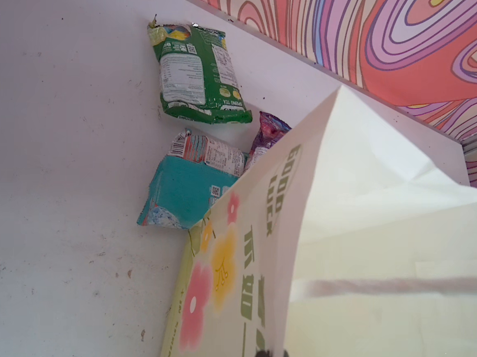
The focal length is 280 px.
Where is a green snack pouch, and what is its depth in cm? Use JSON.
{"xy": [199, 85], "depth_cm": 37.0}
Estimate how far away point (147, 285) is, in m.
0.310
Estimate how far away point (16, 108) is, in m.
0.294
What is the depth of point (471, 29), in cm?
52.2
